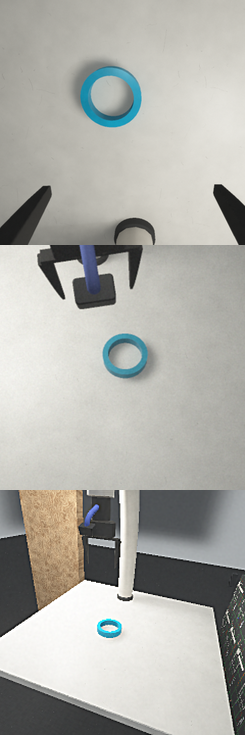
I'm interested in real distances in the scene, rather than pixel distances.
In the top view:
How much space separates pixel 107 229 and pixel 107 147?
204mm

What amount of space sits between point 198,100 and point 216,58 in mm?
74

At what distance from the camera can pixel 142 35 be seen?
0.348 m

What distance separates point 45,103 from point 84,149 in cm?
11.2

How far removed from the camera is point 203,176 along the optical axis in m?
0.430

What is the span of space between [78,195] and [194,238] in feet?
0.909

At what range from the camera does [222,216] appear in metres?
0.461

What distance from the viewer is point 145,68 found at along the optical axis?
36.5cm

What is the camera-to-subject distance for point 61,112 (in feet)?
1.325

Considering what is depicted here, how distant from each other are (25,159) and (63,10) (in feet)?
0.929

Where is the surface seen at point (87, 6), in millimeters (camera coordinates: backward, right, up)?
(-340, -54, 179)

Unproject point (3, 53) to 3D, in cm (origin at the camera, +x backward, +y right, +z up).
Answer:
(-37.4, -19.6, 11.4)

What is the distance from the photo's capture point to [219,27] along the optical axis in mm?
335

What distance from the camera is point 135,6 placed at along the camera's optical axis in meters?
0.335

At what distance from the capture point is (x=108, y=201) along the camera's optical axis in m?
0.466

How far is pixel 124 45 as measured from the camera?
1.166ft

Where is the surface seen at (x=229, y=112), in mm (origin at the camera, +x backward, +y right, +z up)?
(-381, 190, 18)
